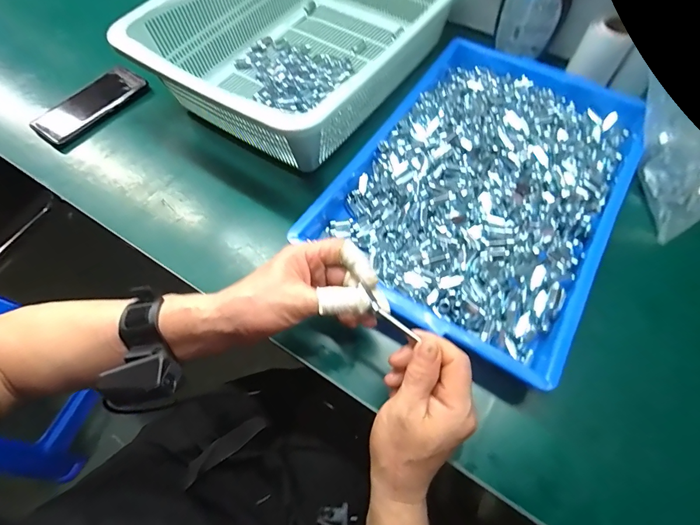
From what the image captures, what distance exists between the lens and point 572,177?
0.42 meters

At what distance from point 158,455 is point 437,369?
0.36 meters

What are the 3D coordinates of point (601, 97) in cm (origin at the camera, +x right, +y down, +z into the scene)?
(34.8, -22.8, 51.4)

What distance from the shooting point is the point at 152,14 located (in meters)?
0.48

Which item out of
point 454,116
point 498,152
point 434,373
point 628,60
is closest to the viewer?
point 434,373

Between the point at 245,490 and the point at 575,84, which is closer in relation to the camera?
the point at 245,490

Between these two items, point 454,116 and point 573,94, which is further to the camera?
point 573,94

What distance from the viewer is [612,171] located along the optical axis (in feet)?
1.51

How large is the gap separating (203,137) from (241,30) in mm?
203

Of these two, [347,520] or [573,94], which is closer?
[347,520]

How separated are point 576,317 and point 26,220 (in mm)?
1710

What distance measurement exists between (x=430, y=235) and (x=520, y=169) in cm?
12.0

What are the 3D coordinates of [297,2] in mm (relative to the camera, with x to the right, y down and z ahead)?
(-92, -453, 646)

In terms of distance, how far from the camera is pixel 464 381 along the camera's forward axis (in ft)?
0.94

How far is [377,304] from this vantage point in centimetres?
32.2

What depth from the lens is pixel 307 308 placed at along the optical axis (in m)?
0.31

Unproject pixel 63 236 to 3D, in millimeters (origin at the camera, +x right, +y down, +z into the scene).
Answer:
(-1061, -96, 1376)

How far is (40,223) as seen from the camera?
1.35m

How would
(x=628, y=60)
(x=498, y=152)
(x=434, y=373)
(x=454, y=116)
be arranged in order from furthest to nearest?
1. (x=628, y=60)
2. (x=454, y=116)
3. (x=498, y=152)
4. (x=434, y=373)

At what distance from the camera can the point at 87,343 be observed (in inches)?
12.36

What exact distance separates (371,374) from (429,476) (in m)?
0.11

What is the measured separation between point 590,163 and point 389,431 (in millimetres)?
387

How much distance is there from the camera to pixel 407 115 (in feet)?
1.57
